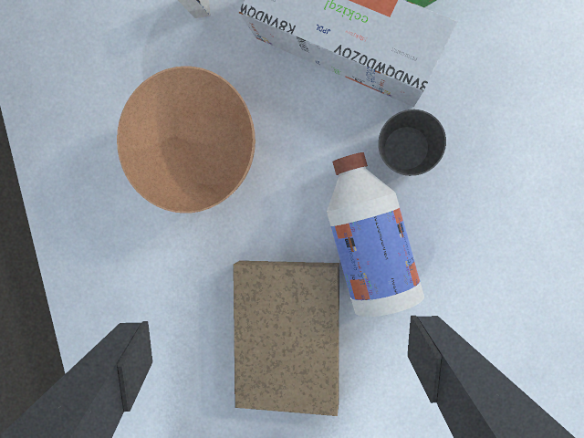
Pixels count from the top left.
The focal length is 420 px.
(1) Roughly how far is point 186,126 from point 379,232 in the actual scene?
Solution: about 22.8 centimetres
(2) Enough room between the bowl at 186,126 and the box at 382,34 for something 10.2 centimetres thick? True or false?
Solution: false
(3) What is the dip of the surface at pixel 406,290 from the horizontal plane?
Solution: about 34°
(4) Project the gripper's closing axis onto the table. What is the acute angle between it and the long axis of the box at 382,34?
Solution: about 26°
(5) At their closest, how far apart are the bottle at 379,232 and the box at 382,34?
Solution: about 6.1 centimetres
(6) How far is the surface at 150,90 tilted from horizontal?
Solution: about 75°
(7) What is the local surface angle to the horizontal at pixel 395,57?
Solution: about 0°
